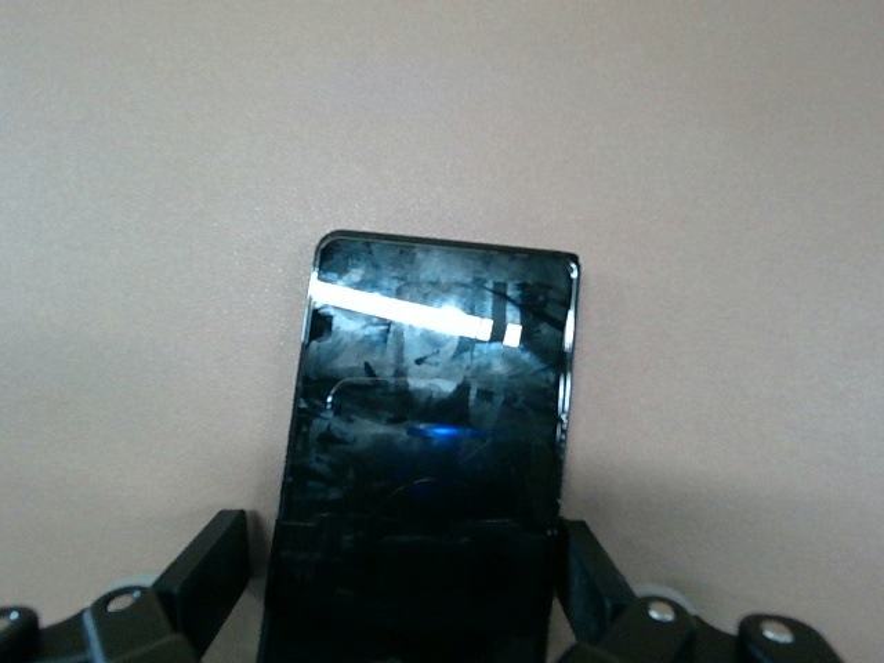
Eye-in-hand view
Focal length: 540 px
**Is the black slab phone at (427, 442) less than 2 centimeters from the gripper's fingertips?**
No.

